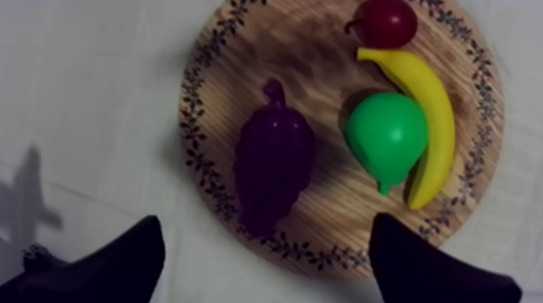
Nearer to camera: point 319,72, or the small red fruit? the small red fruit
